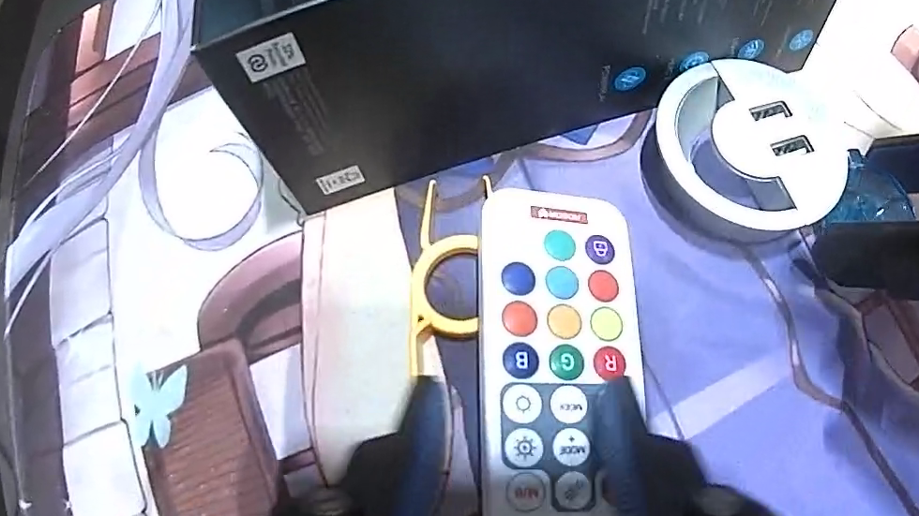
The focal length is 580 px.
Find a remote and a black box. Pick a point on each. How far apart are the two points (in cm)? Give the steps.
Remote: at (561, 332), depth: about 13.4 cm
Black box: at (410, 75), depth: about 12.8 cm
Difference across the image: about 7.0 cm
Depth difference = 13.4 - 12.8 = 0.6 cm
Total distance = sqrt(difference across the image^2 + depth difference^2) = sqrt(7.0^2 + 0.6^2) = 7.0 cm
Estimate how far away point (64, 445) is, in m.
0.134
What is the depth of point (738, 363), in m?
0.143
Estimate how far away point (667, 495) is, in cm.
8.1
